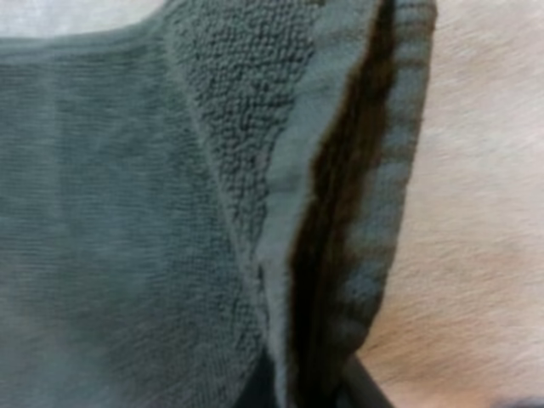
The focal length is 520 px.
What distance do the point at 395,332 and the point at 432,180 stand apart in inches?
2.37

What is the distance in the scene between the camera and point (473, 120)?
196 millimetres

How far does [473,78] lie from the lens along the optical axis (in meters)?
0.194

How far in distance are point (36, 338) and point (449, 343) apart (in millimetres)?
162

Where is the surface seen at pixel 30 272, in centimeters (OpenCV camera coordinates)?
(-9.7, 2.4, 20.4)

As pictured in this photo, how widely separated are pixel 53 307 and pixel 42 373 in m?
0.027

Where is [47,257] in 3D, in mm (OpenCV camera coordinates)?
(-89, 18, 202)

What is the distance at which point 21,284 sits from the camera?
0.672 ft

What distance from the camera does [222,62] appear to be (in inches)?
6.36

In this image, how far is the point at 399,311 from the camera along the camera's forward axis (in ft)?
0.658

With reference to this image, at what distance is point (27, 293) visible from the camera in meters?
0.205

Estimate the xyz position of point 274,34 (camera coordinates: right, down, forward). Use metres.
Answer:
(-0.001, -0.054, 0.157)

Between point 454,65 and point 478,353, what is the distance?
111 mm

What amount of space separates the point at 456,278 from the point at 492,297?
16 mm

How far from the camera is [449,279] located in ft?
0.660

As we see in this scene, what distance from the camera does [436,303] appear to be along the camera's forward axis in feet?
0.661

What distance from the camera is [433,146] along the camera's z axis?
7.68 inches
